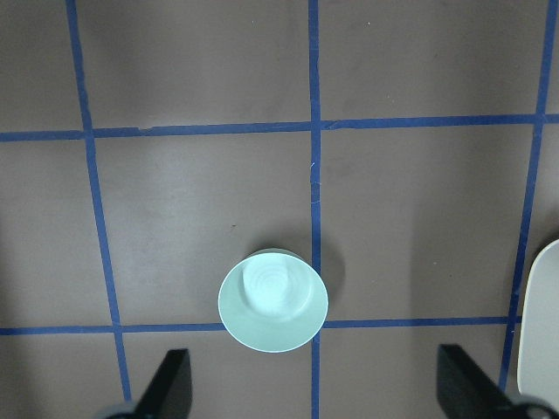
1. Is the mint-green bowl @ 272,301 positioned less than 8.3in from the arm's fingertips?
No.
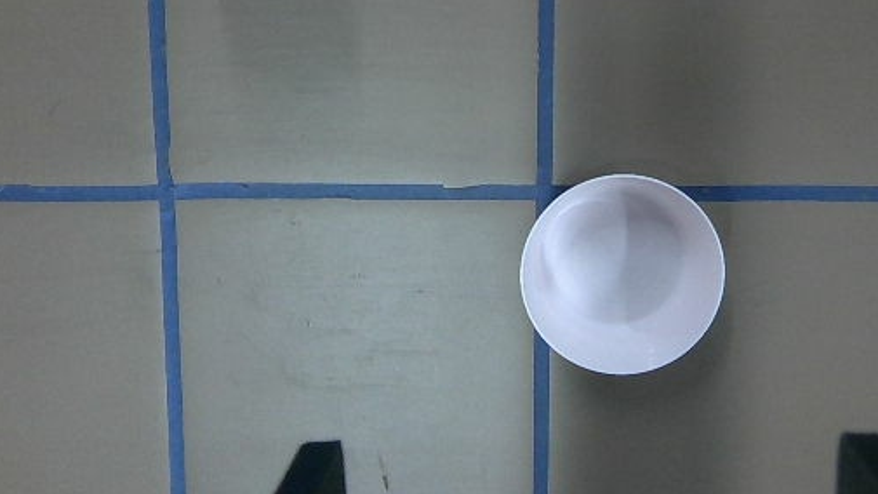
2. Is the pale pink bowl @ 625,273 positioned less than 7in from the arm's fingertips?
No.
